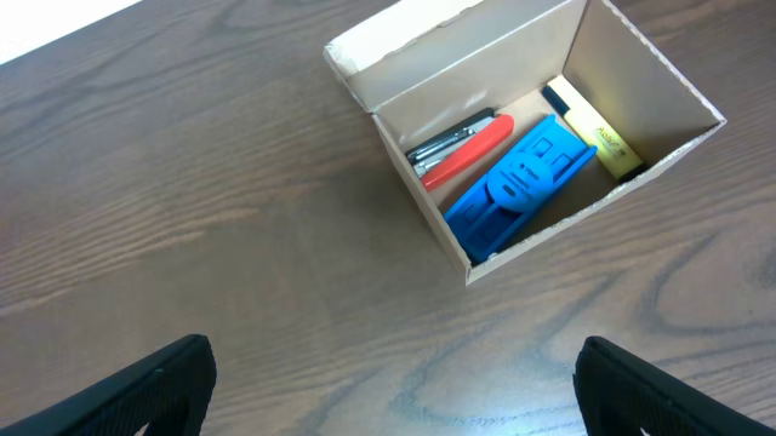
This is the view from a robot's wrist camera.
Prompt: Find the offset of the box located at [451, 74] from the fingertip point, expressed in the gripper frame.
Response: right 1.9 inches, up 1.5 inches, forward 10.0 inches

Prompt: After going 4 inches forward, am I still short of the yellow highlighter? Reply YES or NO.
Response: YES

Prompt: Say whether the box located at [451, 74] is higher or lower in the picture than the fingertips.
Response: higher

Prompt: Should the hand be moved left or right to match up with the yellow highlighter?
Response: right

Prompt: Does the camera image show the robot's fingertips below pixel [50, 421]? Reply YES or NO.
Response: NO

